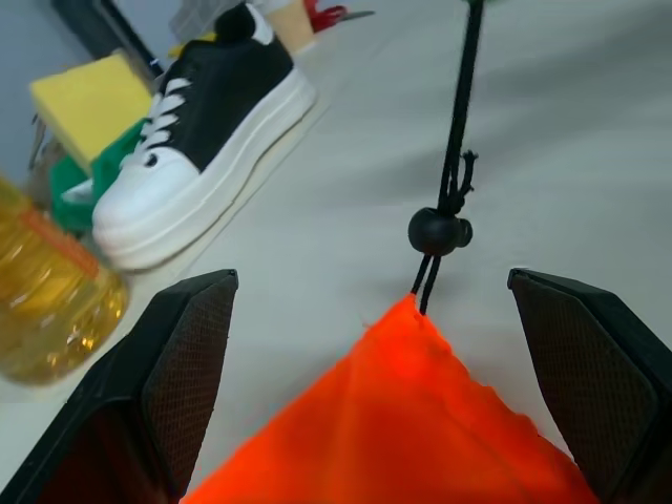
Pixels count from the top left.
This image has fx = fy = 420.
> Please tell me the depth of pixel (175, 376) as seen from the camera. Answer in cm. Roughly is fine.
I'd estimate 7 cm.
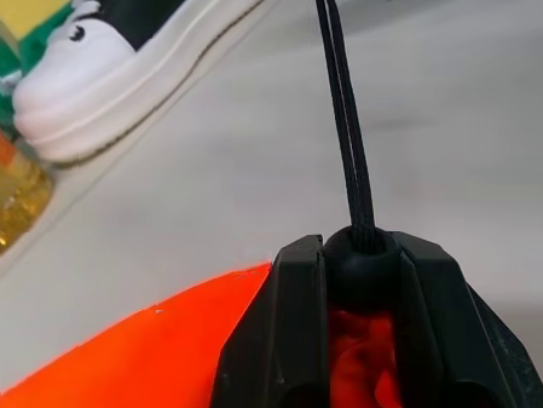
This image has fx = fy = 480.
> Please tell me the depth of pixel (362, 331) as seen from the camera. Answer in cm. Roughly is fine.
I'd estimate 9 cm.
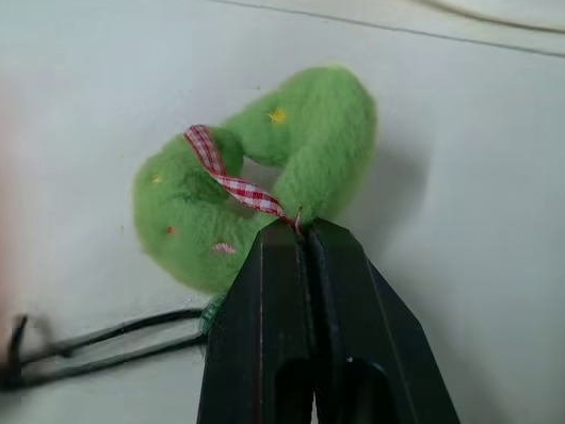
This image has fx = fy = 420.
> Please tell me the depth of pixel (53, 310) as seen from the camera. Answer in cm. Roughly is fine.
I'd estimate 12 cm.
